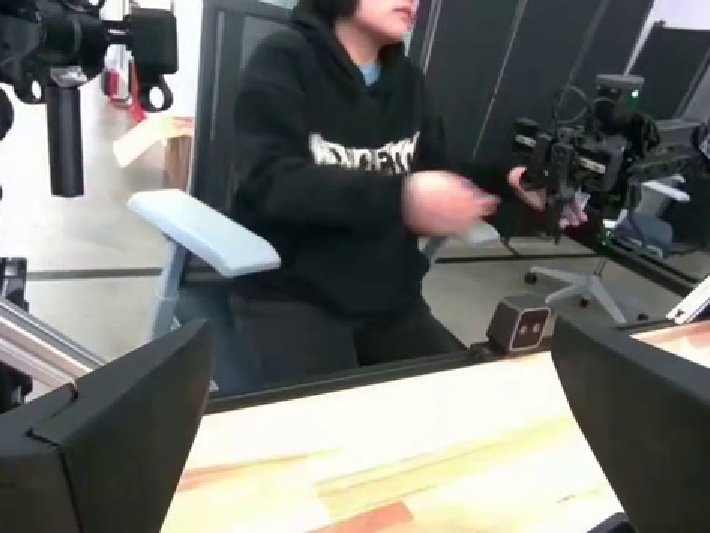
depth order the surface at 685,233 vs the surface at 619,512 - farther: surface at 685,233
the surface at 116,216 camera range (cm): 255.8
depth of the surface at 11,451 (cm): 5.4
